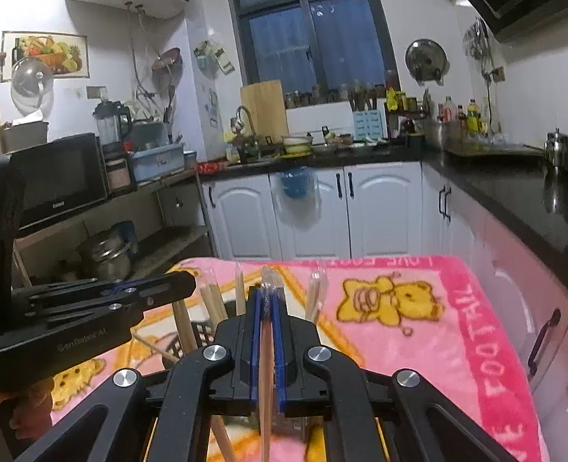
**Question:** From the camera, how far is the microwave located at <57, 185>?
**Answer:** approx. 0.76 meters

**Question:** Depth reading at the surface at <374, 108>?
**Answer:** approx. 1.76 meters

**Question:** Please report the distance between the lens and the surface at <142, 159>.
**Answer:** approx. 1.28 meters

**Question:** What depth does the camera see the surface at <223, 128> at?
**Answer:** approx. 2.08 meters

**Question:** How far is the surface at <78, 275> from me, looking through this camera?
**Answer:** approx. 1.03 meters

**Question:** What's the distance between the surface at <191, 179> and the microwave located at <57, 185>?
**Answer:** approx. 0.93 meters

